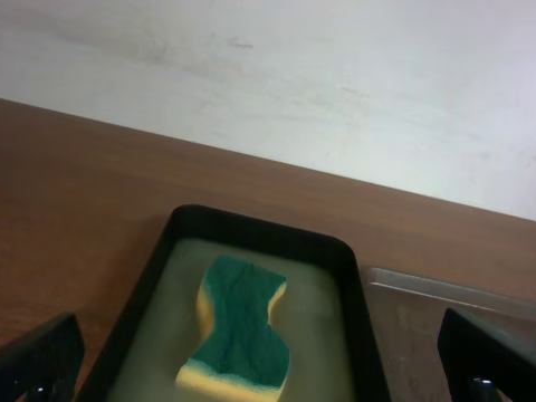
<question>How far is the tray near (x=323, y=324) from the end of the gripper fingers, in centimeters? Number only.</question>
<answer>25.1</answer>
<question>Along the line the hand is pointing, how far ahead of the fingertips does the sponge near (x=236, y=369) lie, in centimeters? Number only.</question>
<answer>9.5</answer>
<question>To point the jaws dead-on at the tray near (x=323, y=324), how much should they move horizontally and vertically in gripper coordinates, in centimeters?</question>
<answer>right: 5.5 / down: 17.2</answer>
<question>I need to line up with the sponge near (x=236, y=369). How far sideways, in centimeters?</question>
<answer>left: 1.7</answer>
